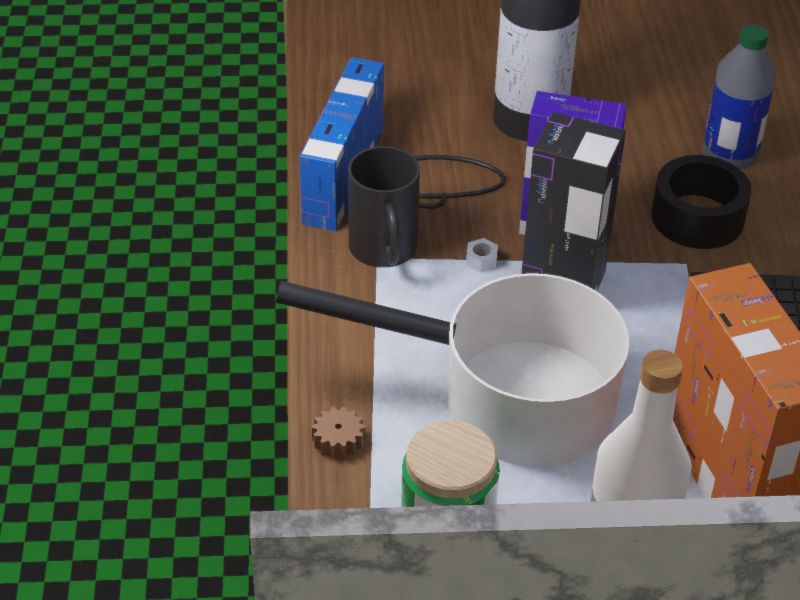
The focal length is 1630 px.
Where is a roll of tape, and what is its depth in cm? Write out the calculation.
Pixel: (697, 219)
Edges: (654, 194), (747, 209)
Apparent size = sqrt((747 - 654)**2 + (209 - 194)**2) = 94 px
Actual size ~ 10.1 cm
Distance from the camera = focal length * actual size / apparent size = 1630 * 10.1 / 94 = 175.1 cm
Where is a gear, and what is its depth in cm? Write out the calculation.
Pixel: (338, 433)
Edges: (312, 433), (364, 433)
Apparent size = 364 - 312 = 52 px
Actual size ~ 4.9 cm
Distance from the camera = focal length * actual size / apparent size = 1630 * 4.9 / 52 = 153.6 cm
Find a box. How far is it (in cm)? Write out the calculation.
Pixel: (572, 199)
Edges: (560, 276), (582, 119)
Apparent size = sqrt((582 - 560)**2 + (276 - 119)**2) = 159 px
Actual size ~ 16.8 cm
Distance from the camera = focal length * actual size / apparent size = 1630 * 16.8 / 159 = 172.2 cm
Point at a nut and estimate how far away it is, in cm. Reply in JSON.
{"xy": [481, 249], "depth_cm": 175.6}
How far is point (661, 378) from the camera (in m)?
1.223
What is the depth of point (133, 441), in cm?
273.3
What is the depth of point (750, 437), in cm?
140.2
